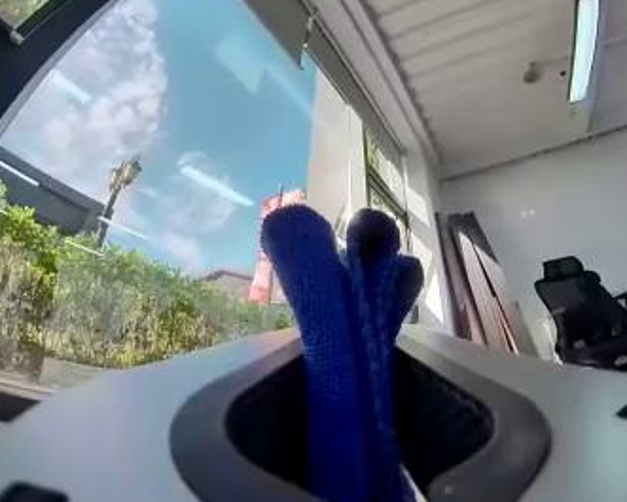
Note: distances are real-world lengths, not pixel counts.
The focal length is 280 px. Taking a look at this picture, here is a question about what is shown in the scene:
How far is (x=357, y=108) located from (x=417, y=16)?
97.0 cm

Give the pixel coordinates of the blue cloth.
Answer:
(353,406)

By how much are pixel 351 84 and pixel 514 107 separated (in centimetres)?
203.4

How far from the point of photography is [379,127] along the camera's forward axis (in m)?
2.306

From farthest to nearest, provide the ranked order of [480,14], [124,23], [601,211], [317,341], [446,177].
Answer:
[446,177] > [601,211] > [480,14] > [124,23] > [317,341]

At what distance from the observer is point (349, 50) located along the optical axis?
176.0 cm

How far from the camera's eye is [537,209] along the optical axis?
275.1 centimetres

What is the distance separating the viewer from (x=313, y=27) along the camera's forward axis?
1501 millimetres

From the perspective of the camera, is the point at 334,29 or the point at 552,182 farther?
the point at 552,182

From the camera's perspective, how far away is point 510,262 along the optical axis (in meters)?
2.818

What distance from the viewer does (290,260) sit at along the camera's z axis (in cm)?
9.1

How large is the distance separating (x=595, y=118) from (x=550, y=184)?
3.749 ft

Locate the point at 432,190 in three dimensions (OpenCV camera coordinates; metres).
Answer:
(1.253, -0.612, 2.786)

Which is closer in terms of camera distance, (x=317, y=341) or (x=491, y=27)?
(x=317, y=341)

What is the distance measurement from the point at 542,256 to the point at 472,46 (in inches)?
93.12

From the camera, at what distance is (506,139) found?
2.905 m

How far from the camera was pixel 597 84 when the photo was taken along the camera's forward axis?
1.856m

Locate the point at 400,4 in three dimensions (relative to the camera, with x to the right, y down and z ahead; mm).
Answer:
(634, -1868, 1603)
